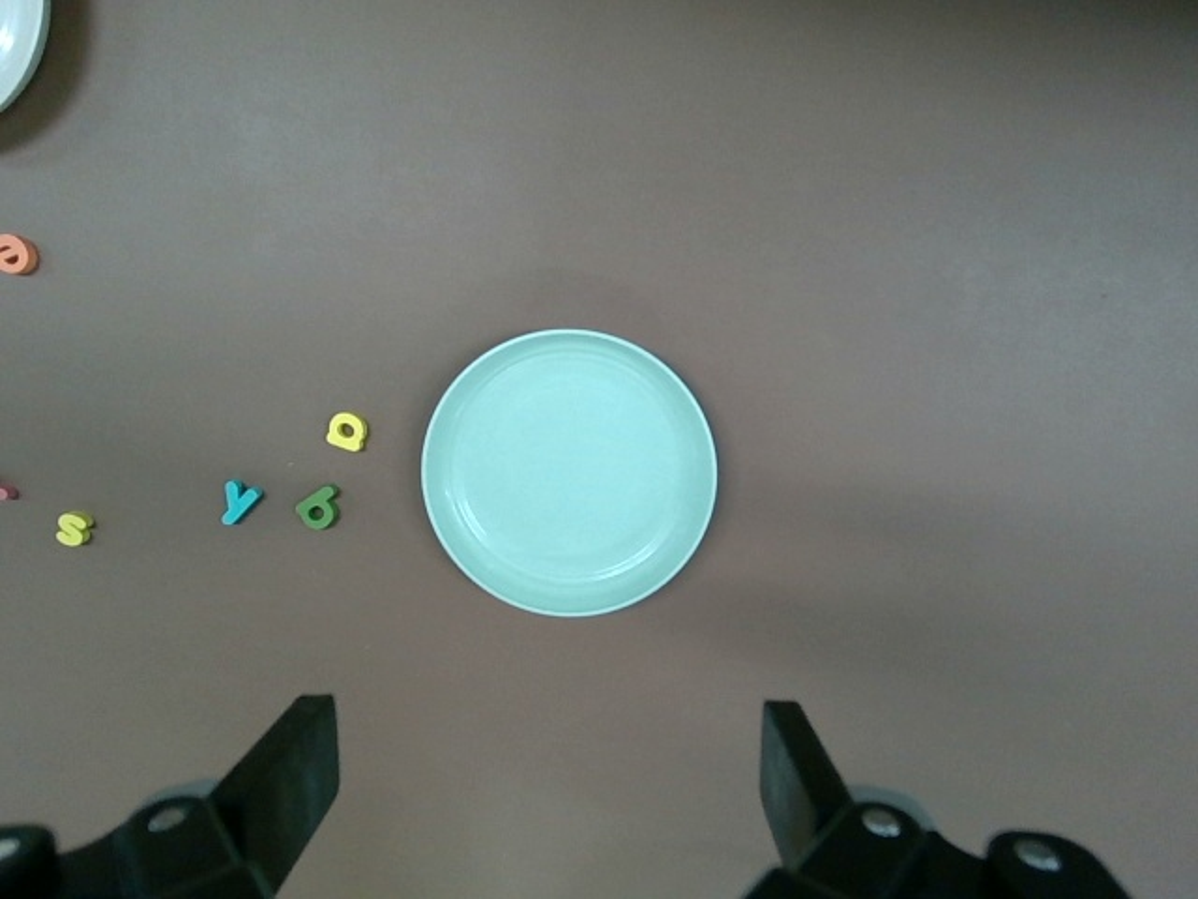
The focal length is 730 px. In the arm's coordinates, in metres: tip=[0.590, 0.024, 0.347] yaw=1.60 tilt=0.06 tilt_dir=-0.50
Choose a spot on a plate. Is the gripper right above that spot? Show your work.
Plate: at (568, 467)
Where the gripper would land: (599, 454)
Error right in the picture ≈ -0.022 m
Error up in the picture ≈ -0.008 m
Picture right, in the arm's axes = (cos(yaw), sin(yaw)) = (cos(1.60), sin(1.60)) = (-0.029, 1.000)
Picture up, in the arm's axes = (-sin(yaw), cos(yaw)) = (-1.000, -0.029)
Move = error right * picture right + error up * picture up = -0.022 * (-0.029, 1.000) + (-0.008) * (-1.000, -0.029) = (0.009, -0.022) m
Target = tip + move = (0.590, 0.024) + (0.009, -0.022) = (0.599, 0.002) m
Distance to move = sqrt(0.009^2 + (-0.022)^2) = 0.024 m
Lined up (within 0.02 m)? 0.024 >= 0.02, so no
